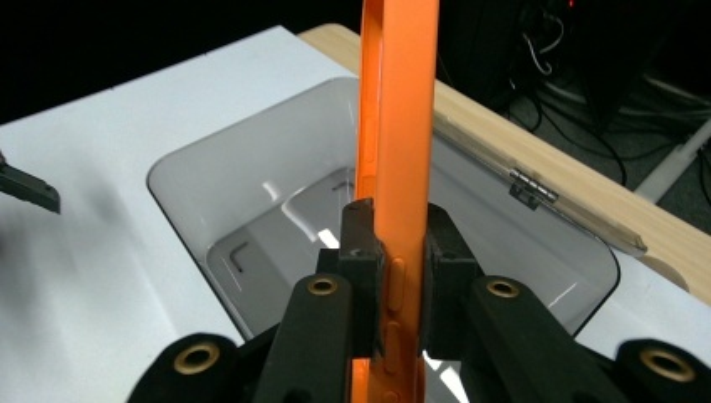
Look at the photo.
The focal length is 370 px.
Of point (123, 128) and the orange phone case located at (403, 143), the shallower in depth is the orange phone case located at (403, 143).
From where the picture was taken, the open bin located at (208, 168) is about 26.2 centimeters away.
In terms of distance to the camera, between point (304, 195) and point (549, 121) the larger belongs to point (549, 121).
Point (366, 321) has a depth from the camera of 7.5 centimeters.
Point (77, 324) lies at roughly 26.6 centimeters from the camera.
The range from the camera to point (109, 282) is 28.7 centimeters.
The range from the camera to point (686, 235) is 33.3 centimeters.
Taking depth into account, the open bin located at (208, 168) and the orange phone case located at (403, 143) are 21.8 centimeters apart.
